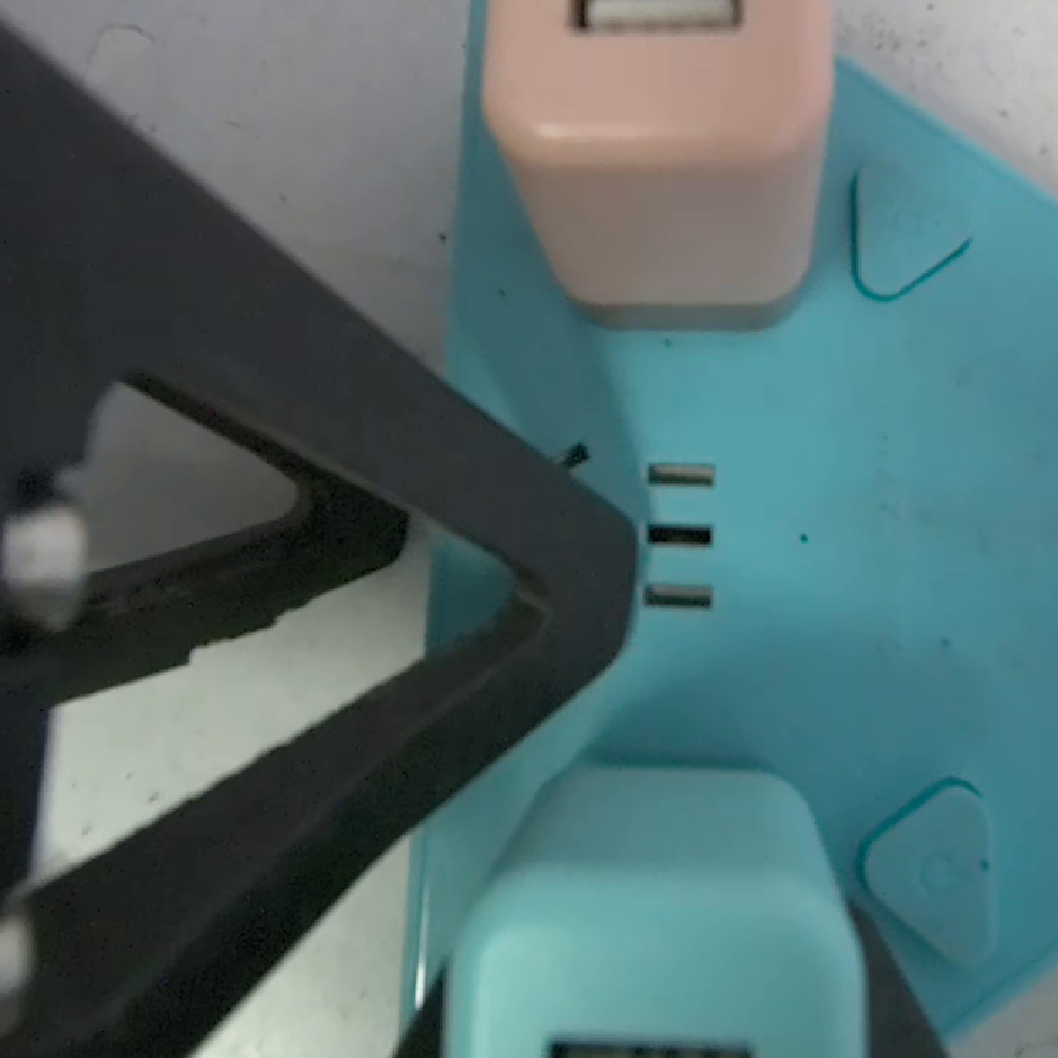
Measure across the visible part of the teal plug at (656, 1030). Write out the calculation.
True size ≈ 2.6 cm
Endpoints: (446, 1030), (866, 1030)
Size in the image = 866 - 446 = 420 px
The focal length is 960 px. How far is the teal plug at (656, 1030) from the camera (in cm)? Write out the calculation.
Depth = focal length × true size / size in the image = 960 × 2.6 / 420 = 5.9 cm
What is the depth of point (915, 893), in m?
0.10
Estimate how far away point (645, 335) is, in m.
0.11
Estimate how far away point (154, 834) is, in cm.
6.8
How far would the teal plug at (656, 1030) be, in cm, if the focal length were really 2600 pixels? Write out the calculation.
Depth = focal length × true size / size in the image = 2600 × 2.6 / 420 = 16.1 cm
